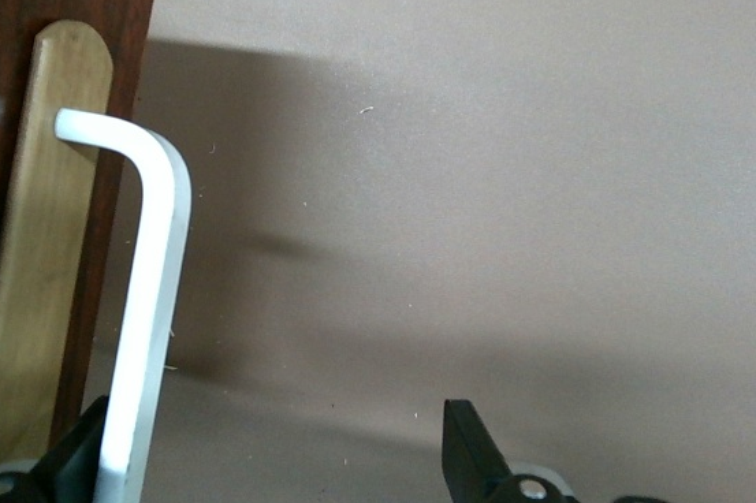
### Gripper needs to face the white handle at (164, 215). What's the shift across and up/down? I need it in cm. Reply in plain English.
Pointing the fingers straight at the white handle at (164, 215) calls for a shift of 2.3 cm left and 6.6 cm up.

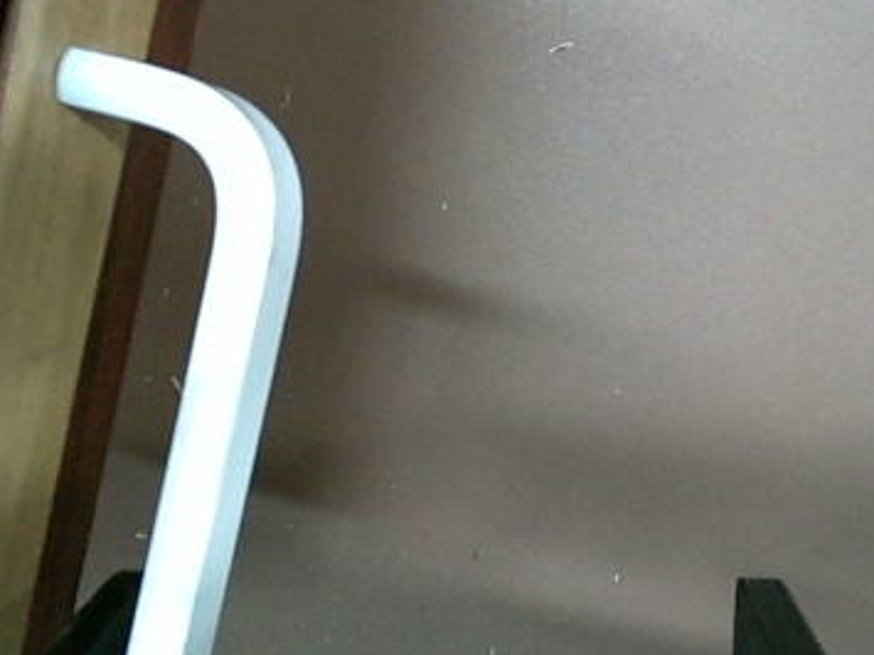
### Gripper needs to face the white handle at (240, 144). What's the shift across and up/down? I need it in cm. Reply in plain English.
Pointing the fingers straight at the white handle at (240, 144) calls for a shift of 2.2 cm left and 7.8 cm up.

